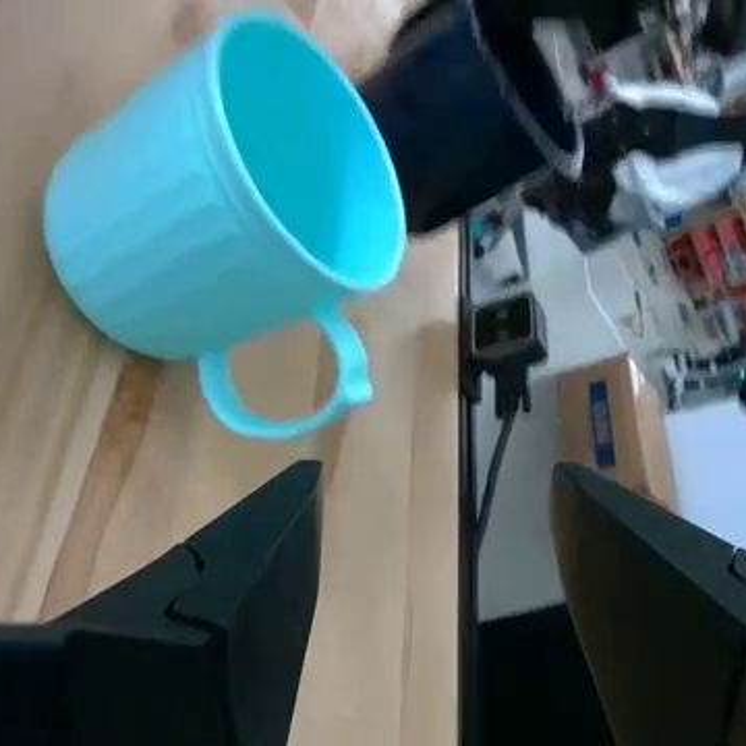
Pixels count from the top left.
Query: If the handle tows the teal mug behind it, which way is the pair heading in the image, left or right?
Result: Right.
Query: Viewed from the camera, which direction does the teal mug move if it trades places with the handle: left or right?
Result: Right.
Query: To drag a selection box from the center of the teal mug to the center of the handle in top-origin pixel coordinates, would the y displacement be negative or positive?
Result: Positive.
